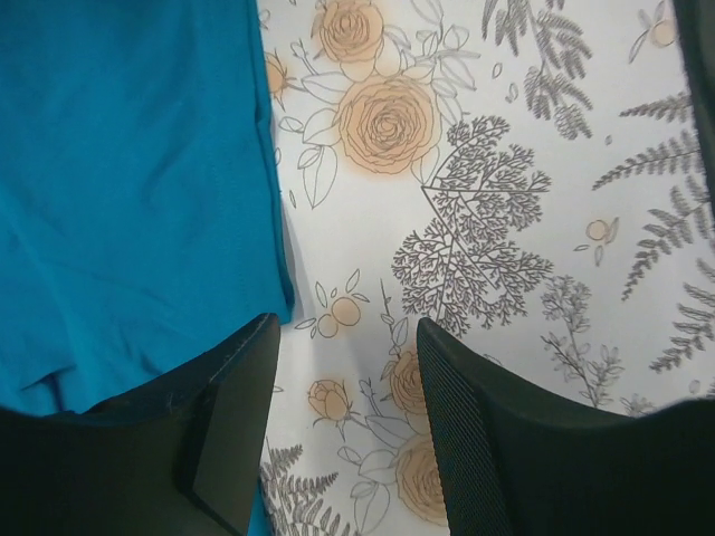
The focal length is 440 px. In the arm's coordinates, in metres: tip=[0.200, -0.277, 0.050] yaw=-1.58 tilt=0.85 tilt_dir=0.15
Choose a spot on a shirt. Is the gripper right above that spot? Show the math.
Shirt: pixel (124, 190)
Spot straight below the gripper: (360, 312)
Error right in the picture ≈ -0.107 m
Error up in the picture ≈ 0.052 m
Picture right, in the arm's axes = (cos(yaw), sin(yaw)) = (cos(-1.58), sin(-1.58)) = (-0.009, -1.000)
Picture up, in the arm's axes = (-sin(yaw), cos(yaw)) = (1.000, -0.009)
Move = error right × picture right + error up × picture up = -0.107 × (-0.009, -1.000) + 0.052 × (1.000, -0.009) = (0.053, 0.107) m
Goal = tip + move = (0.200, -0.277) + (0.053, 0.107) = (0.253, -0.170) m
Length of the move = √(0.053² + 0.107²) = 0.119 m
Lined up (within 0.02 m)? 0.119 ≥ 0.02, so no
